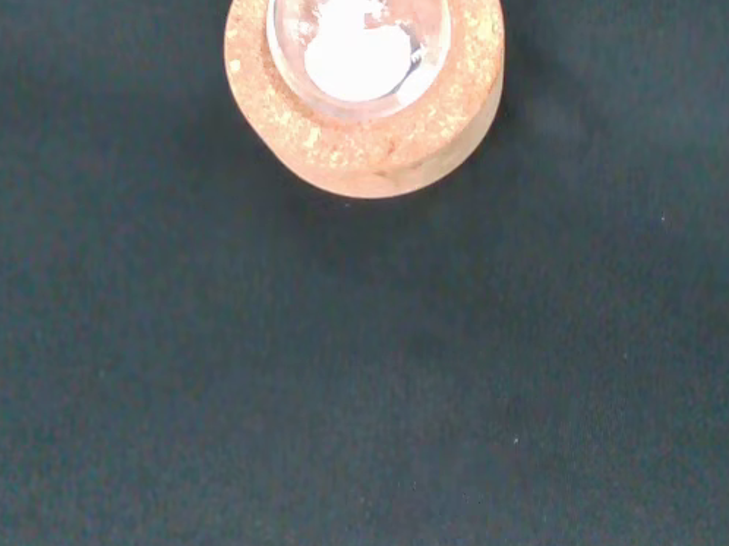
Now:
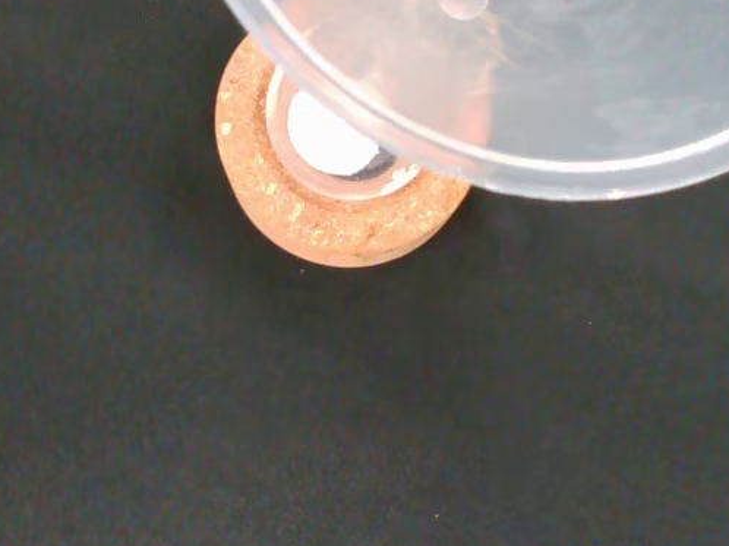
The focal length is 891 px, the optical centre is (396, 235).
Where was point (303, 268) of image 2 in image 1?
[345, 205]
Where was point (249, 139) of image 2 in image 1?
[259, 73]
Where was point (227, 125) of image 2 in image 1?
[236, 62]
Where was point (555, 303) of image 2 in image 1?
[618, 201]
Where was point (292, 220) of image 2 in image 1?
[309, 146]
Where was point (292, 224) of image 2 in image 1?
[309, 150]
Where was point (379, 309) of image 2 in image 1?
[427, 234]
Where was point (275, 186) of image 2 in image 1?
[289, 115]
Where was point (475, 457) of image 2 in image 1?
[548, 375]
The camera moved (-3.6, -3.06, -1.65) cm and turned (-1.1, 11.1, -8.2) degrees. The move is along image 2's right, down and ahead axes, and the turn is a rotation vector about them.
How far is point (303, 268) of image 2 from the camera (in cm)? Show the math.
Match in image 1: (345, 205)
Lens distortion: small
Without the rotation = (345, 205) rotated by (1.1, -11.1, 8.2) degrees = (174, 167)
Shift in x = 174 − 303 = -129 px
Pixels from centre = 174 − 396 = -222 px
Depth = (focal length × move right − pixels from centre × move ahead) ÷ shift = (891 × (-3.6) − (-222) × (-1.65)) ÷ (-129) = (-3207.6 − 366.3) ÷ (-129) = -3573.9 ÷ (-129) = 27.7 cm
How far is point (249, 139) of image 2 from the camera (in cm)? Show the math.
Match in image 1: (259, 73)
Lens distortion: small
Without the rotation = (259, 73) rotated by (1.1, -11.1, 8.2) degrees = (102, 15)
Shift in x = 102 − 249 = -147 px
Pixels from centre = 102 − 396 = -294 px
Depth = (focal length × move right − pixels from centre × move ahead) ÷ shift = (891 × (-3.6) − (-294) × (-1.65)) ÷ (-147) = (-3207.6 − 485.1) ÷ (-147) = -3692.7 ÷ (-147) = 25.1 cm
